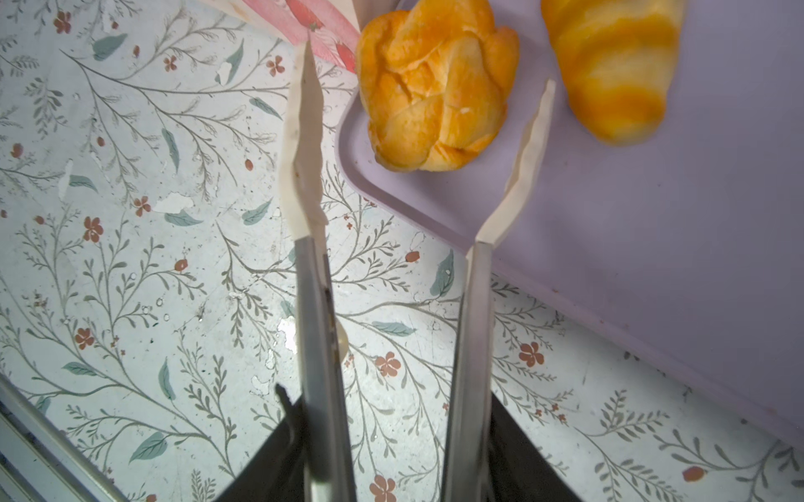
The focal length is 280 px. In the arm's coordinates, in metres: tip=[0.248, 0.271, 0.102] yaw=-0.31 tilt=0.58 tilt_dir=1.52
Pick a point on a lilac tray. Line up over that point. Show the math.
Lilac tray: at (654, 239)
Spot straight below the gripper: (418, 342)
Gap right in the image ≈ 0.137 m
Gap up in the image ≈ 0.058 m
Image right, in the arm's axes = (cos(yaw), sin(yaw)) = (cos(-0.31), sin(-0.31)) = (0.952, -0.305)
Image up, in the arm's axes = (-sin(yaw), cos(yaw)) = (0.305, 0.952)
Move = gap right · image right + gap up · image up = 0.137 · (0.952, -0.305) + 0.058 · (0.305, 0.952) = (0.148, 0.013) m
Goal = tip + move = (0.248, 0.271) + (0.148, 0.013) = (0.396, 0.284) m
Length of the move = √(0.148² + 0.013²) = 0.149 m
Lined up to begin with (within 0.02 m)? 0.149 ≥ 0.02, so no
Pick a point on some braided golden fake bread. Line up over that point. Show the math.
Braided golden fake bread: at (436, 60)
Spot straight below the gripper: (418, 342)
Gap right in the image ≈ 0.015 m
Gap up in the image ≈ 0.136 m
Image right, in the arm's axes = (cos(yaw), sin(yaw)) = (cos(-0.31), sin(-0.31)) = (0.952, -0.305)
Image up, in the arm's axes = (-sin(yaw), cos(yaw)) = (0.305, 0.952)
Move = gap right · image right + gap up · image up = 0.015 · (0.952, -0.305) + 0.136 · (0.305, 0.952) = (0.056, 0.125) m
Goal = tip + move = (0.248, 0.271) + (0.056, 0.125) = (0.304, 0.396) m
Length of the move = √(0.056² + 0.125²) = 0.137 m
Lined up to begin with (within 0.02 m)? 0.137 ≥ 0.02, so no
